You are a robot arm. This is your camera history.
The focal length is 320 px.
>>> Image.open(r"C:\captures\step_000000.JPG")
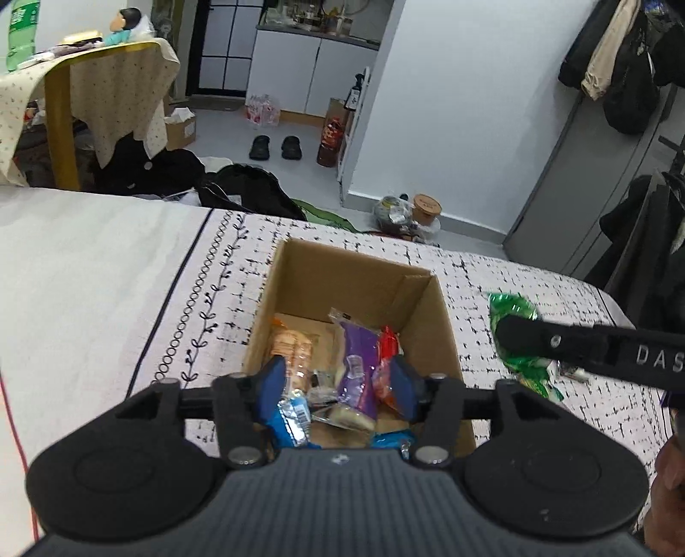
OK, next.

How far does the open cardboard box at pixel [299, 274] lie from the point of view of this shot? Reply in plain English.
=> Close to 315 millimetres.
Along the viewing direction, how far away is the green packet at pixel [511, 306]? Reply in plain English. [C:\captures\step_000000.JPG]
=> Roughly 150 millimetres.
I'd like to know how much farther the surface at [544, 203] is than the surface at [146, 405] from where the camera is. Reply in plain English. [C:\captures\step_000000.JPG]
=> Around 1231 millimetres, I think.
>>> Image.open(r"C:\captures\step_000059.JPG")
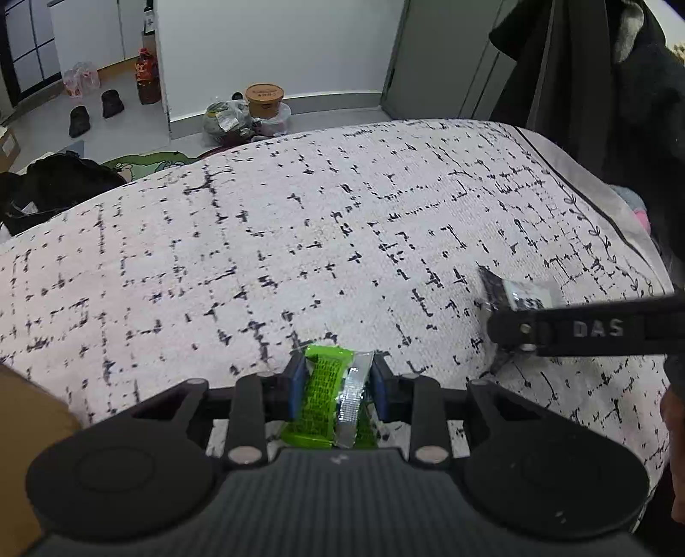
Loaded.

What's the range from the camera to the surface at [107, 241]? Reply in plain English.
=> 198 millimetres.
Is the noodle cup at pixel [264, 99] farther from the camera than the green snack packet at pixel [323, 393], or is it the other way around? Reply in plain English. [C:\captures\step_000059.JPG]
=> The noodle cup, by depth.
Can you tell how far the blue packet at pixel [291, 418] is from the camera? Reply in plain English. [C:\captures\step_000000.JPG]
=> Roughly 222 millimetres from the viewpoint.
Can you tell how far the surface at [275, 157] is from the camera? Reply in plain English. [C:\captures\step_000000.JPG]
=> Somewhere near 1718 millimetres.
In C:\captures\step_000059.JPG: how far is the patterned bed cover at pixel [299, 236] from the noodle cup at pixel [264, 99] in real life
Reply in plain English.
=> Around 958 millimetres, point to point.
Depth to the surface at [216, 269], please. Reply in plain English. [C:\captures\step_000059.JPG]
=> The depth is 200 millimetres.
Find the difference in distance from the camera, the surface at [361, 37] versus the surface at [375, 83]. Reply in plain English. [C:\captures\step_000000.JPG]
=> I'd say 888 millimetres.
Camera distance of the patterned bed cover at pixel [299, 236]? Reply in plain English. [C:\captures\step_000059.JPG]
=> About 219 millimetres from the camera.
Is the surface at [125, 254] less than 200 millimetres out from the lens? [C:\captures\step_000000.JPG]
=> no
